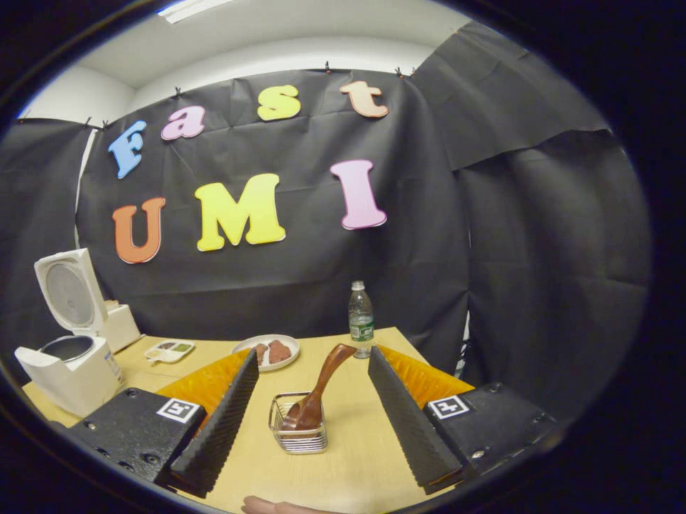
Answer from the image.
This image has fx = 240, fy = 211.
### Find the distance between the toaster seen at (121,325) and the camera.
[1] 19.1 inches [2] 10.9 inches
1

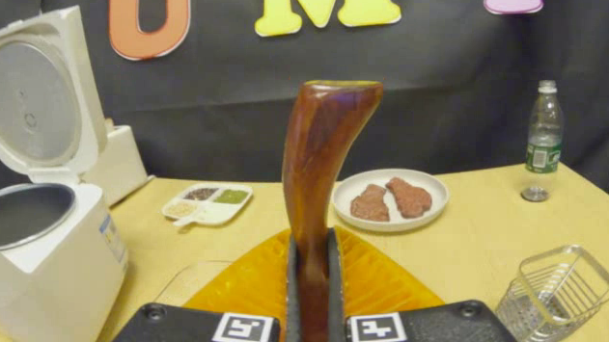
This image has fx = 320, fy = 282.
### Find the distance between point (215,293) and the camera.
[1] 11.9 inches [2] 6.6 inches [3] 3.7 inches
3

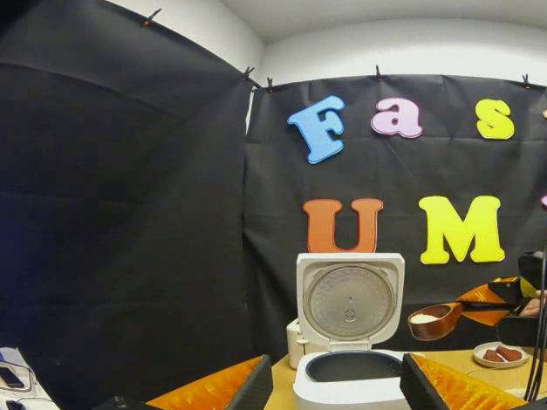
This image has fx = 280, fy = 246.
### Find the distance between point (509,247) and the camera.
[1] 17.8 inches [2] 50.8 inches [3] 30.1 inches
3

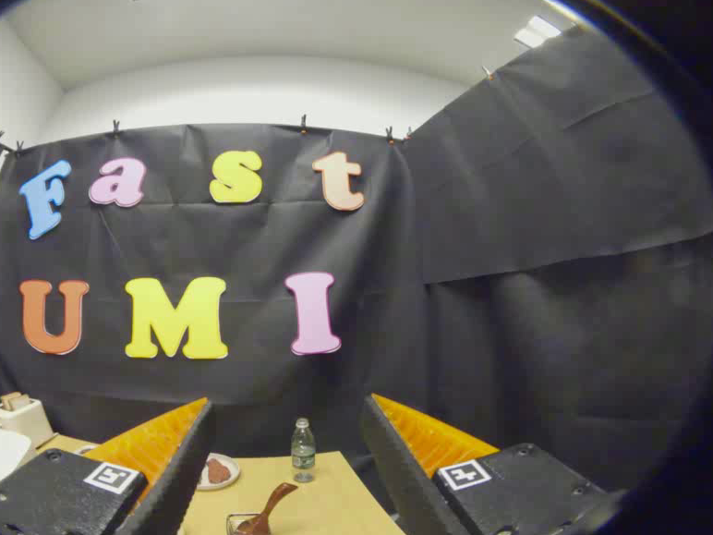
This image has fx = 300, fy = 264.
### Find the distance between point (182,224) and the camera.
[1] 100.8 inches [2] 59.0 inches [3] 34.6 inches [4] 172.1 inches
3

